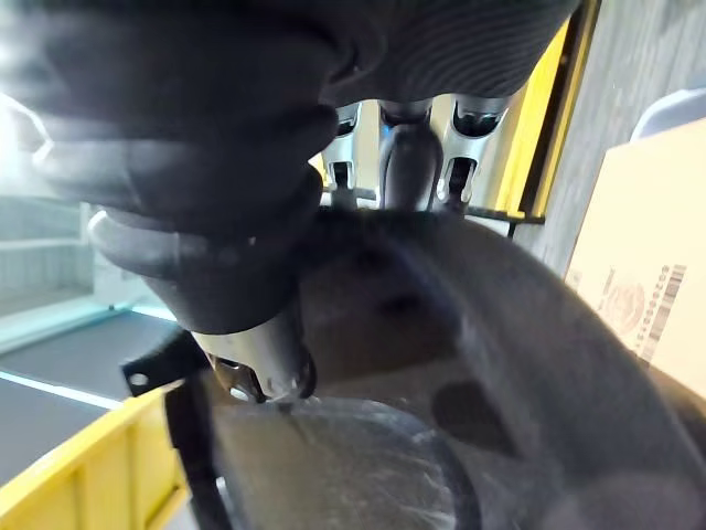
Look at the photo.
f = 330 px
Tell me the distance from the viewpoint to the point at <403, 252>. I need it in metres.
Somewhere near 0.10 metres.
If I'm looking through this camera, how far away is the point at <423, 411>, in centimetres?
Somewhere near 13 centimetres.
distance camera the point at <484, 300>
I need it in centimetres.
It's about 11 centimetres away.
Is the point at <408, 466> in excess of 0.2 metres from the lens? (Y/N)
N
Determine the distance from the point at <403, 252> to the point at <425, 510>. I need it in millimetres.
Somewhere around 104 millimetres.
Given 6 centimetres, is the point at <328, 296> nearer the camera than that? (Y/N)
N
